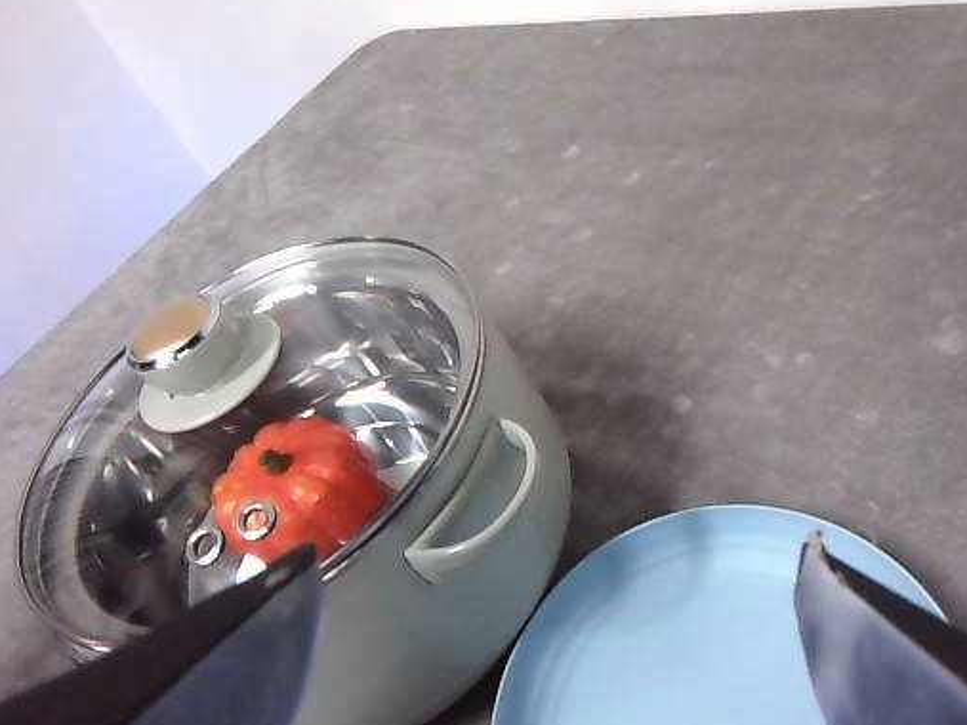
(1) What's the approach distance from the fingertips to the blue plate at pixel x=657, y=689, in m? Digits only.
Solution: 0.202
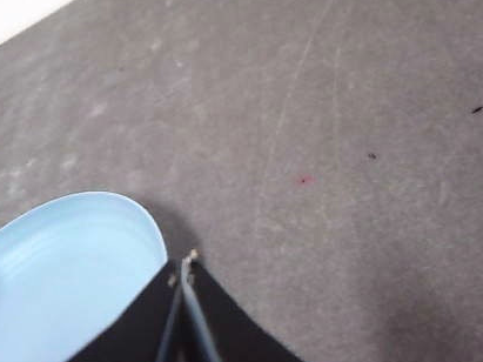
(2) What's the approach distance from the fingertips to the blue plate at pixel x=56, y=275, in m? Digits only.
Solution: 0.177
